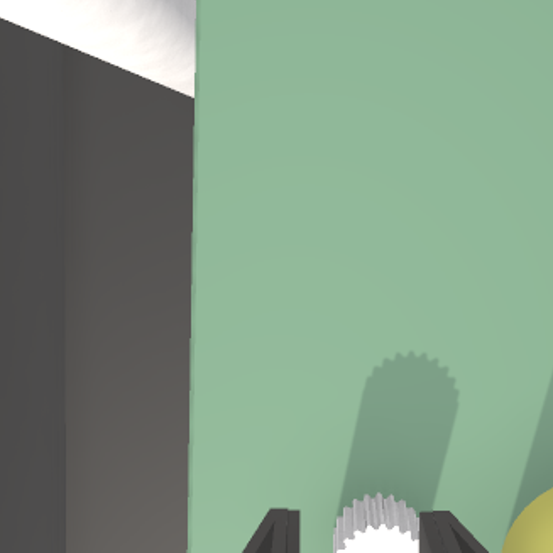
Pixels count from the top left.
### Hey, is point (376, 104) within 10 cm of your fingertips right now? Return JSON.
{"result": false}

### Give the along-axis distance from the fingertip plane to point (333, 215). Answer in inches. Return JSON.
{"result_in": 5.4}

